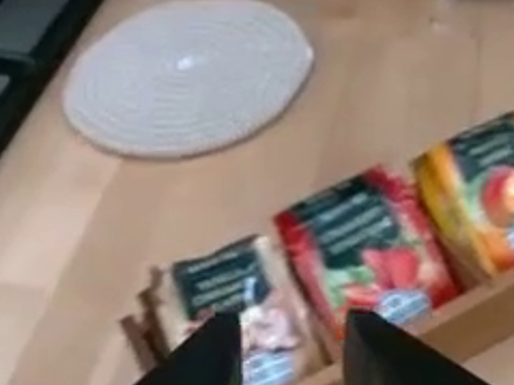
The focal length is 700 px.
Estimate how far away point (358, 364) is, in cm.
9.8
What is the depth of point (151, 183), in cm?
47.8
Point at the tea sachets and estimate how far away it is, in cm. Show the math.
Location: (377, 239)
Edges: (302, 286), (428, 230)
Apparent size = sqrt((428 - 302)^2 + (286 - 230)^2) = 138 px
Actual size: about 6.9 cm
Distance = focal length * actual size / apparent size = 700 * 6.9 / 138 = 35.0 cm
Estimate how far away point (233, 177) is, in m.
0.469
